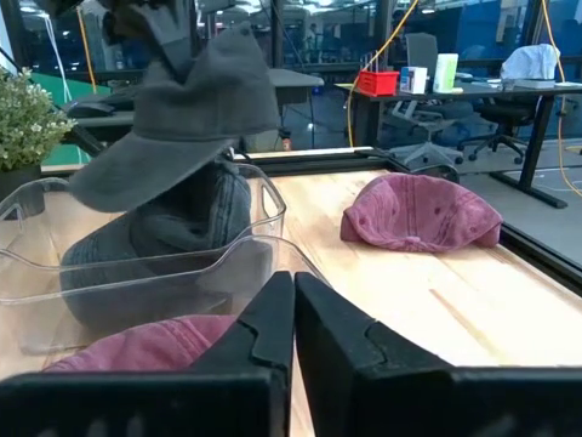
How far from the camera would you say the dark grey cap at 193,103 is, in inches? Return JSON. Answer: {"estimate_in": 11.9}
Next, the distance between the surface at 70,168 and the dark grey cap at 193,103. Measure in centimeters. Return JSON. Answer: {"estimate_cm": 60.2}
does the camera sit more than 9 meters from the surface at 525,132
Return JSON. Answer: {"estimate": false}
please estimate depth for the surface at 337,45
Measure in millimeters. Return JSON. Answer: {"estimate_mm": 3458}
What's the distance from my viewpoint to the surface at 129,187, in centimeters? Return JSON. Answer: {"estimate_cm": 29.6}
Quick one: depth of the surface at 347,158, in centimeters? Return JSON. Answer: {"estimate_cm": 83.8}
